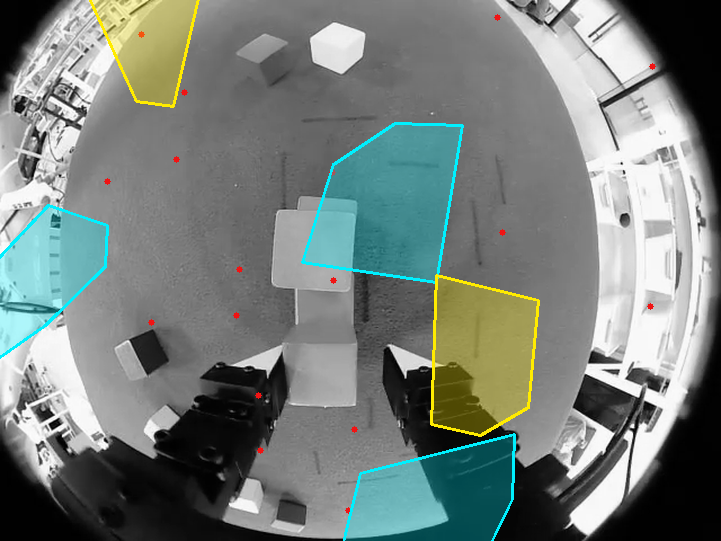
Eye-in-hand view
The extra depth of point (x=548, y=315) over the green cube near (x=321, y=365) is six centimetres.
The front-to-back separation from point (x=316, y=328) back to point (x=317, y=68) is three centimetres.
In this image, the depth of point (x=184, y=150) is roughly fourteen centimetres.
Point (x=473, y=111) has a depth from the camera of fifteen centimetres.
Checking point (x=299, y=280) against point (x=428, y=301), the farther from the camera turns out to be point (x=428, y=301).
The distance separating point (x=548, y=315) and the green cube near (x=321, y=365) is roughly twenty centimetres.
